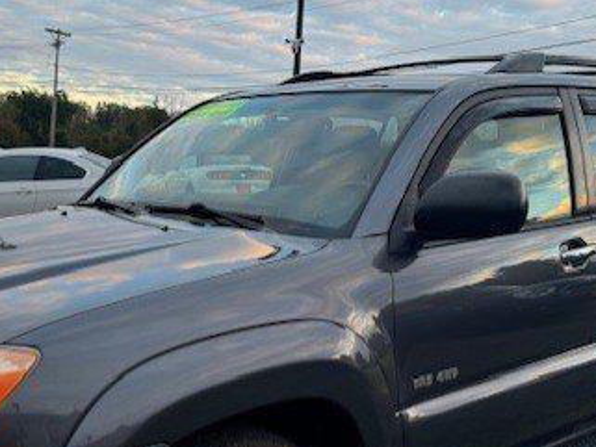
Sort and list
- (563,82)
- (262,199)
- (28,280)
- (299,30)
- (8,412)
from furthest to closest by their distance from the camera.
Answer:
(299,30), (563,82), (262,199), (28,280), (8,412)

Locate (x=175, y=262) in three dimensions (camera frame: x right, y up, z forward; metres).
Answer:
(-0.33, -0.10, 2.37)

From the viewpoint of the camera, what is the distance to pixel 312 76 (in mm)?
3909

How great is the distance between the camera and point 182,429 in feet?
6.46

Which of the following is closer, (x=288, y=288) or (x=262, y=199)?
(x=288, y=288)

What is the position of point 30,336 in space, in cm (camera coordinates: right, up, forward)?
(-58, -24, 190)

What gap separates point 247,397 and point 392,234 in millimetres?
755

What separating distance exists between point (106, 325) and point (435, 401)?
1.10m

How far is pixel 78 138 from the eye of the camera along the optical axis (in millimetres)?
71324

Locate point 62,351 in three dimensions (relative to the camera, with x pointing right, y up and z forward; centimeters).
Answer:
(-50, -27, 189)

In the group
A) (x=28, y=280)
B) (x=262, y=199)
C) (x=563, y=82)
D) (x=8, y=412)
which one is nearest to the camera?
(x=8, y=412)

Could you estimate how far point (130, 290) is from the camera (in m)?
2.14

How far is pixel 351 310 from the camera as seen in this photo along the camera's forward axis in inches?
94.8

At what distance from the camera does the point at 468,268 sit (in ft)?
9.06

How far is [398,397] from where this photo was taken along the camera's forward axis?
251 centimetres

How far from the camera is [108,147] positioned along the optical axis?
6406cm

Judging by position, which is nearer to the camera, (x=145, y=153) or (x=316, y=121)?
(x=316, y=121)

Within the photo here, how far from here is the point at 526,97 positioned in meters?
3.27

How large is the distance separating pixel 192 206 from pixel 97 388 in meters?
1.25

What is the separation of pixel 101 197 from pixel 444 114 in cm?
143

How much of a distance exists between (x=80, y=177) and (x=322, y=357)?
439 inches

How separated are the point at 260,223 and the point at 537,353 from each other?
104cm

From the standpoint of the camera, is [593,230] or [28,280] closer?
[28,280]
